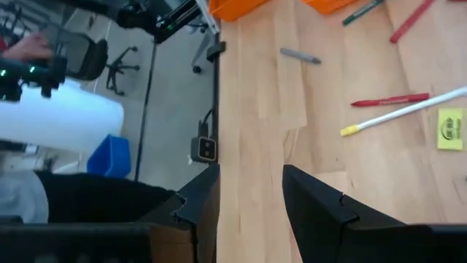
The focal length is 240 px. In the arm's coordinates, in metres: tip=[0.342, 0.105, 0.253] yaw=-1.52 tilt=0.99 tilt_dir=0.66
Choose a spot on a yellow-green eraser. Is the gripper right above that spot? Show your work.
Yellow-green eraser: at (449, 115)
Going straight down, the gripper lands at: (375, 209)
Error right in the picture ≈ 0.095 m
Error up in the picture ≈ 0.096 m
Picture right, in the arm's axes = (cos(yaw), sin(yaw)) = (cos(-1.52), sin(-1.52)) = (0.051, -0.999)
Picture up, in the arm's axes = (-sin(yaw), cos(yaw)) = (0.999, 0.051)
Move = error right × picture right + error up × picture up = 0.095 × (0.051, -0.999) + 0.096 × (0.999, 0.051) = (0.101, -0.090) m
New position = tip + move = (0.342, 0.105) + (0.101, -0.090) = (0.443, 0.015) m
Length of the move = √(0.101² + (-0.090)²) = 0.135 m
Lined up (within 0.02 m)? 0.135 ≥ 0.02, so no
